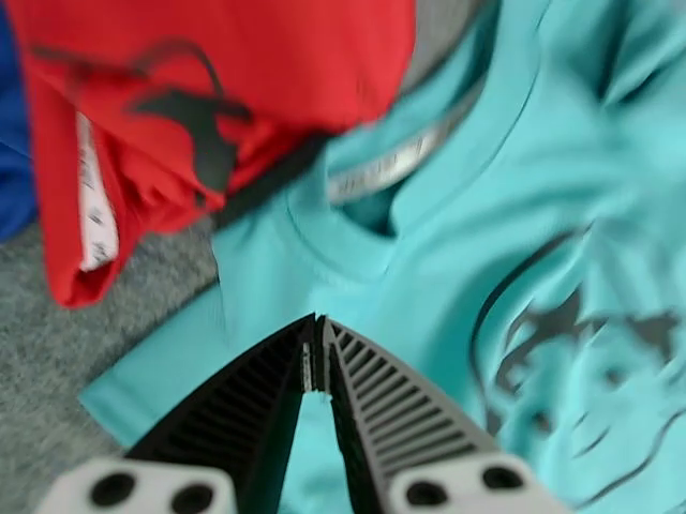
Query: If I'm looking through this camera, how far away is the spot at pixel (165, 115)? Roughly is fine. Answer in a sentence.
Result: The spot at pixel (165, 115) lies at roughly 15 centimetres from the camera.
Query: Quick one: depth of the spot at pixel (206, 414)? Roughly is fine. Answer in a sentence.
Result: The spot at pixel (206, 414) lies at roughly 9 centimetres from the camera.
Query: I'm wondering how far the spot at pixel (224, 351) is from the teal shirt located at (557, 161). Roughly is fine. Answer in a sentence.
Result: A straight line from the teal shirt located at (557, 161) to the spot at pixel (224, 351) would be 15 centimetres long.
